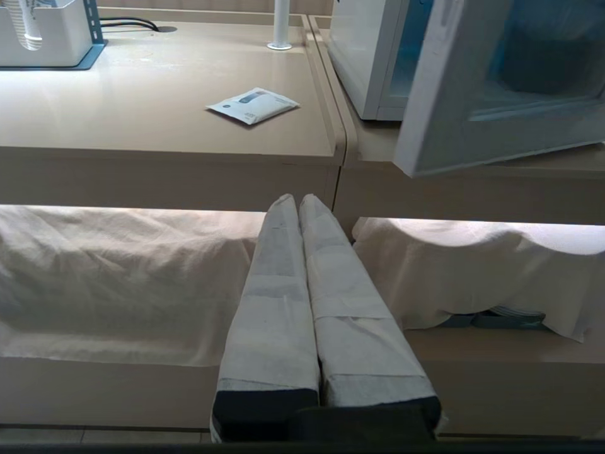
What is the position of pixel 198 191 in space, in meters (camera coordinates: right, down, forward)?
(-0.152, -0.051, 0.580)

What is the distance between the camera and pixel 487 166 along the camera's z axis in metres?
0.587

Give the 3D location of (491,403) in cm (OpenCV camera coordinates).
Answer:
(46.8, 44.2, 106.7)

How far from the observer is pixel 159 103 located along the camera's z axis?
2.122 ft

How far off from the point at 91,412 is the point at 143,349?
32.3 cm

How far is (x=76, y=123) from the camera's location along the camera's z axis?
0.574 meters

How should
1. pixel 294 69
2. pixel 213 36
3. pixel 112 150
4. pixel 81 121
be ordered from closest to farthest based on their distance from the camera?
pixel 112 150 → pixel 81 121 → pixel 294 69 → pixel 213 36

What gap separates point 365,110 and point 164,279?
20.24 inches

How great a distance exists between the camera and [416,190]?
60.8cm

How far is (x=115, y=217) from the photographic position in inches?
33.70

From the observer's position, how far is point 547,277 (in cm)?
89.2

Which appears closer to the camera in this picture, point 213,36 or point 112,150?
point 112,150

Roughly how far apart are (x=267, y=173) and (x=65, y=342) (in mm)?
621

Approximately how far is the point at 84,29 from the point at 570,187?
89.3 cm

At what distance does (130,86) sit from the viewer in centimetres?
69.9

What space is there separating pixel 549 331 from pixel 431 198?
2.033 ft

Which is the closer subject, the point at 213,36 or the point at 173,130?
the point at 173,130

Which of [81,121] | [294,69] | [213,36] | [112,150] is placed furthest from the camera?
[213,36]

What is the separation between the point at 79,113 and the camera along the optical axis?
0.601m

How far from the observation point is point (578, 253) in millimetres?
866

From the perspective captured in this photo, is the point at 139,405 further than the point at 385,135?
Yes

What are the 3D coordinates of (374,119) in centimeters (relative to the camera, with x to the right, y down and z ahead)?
(10.5, -16.1, 63.2)

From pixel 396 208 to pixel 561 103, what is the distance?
0.256m
